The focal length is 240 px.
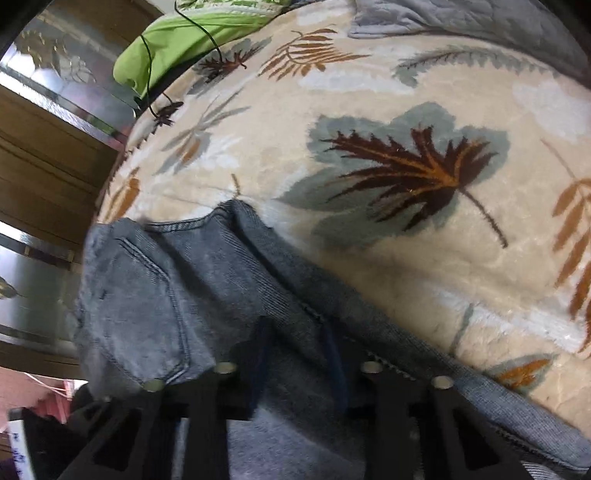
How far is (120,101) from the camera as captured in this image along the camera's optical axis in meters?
0.624

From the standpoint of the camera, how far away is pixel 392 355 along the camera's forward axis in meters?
0.093

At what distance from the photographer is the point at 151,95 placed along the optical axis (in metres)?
0.385

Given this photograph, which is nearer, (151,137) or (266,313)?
(266,313)

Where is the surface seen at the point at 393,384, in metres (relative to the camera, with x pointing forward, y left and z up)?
(0.061, -0.032, -0.046)

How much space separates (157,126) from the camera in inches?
14.68

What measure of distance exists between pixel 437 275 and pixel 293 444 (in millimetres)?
116

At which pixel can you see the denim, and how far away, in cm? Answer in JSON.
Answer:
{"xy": [197, 297], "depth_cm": 13.8}

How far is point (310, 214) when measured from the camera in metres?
0.145

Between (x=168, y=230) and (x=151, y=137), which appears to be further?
(x=151, y=137)

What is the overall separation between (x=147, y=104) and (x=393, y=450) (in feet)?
2.008

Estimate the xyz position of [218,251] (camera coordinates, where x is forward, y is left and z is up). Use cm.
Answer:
(14.6, 4.9, -0.7)

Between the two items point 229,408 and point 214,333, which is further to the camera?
point 214,333

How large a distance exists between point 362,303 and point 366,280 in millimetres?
14

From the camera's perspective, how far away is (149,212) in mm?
248

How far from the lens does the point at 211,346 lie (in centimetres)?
11.9

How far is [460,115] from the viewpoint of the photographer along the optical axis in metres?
0.128

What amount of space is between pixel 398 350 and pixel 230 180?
0.180 meters
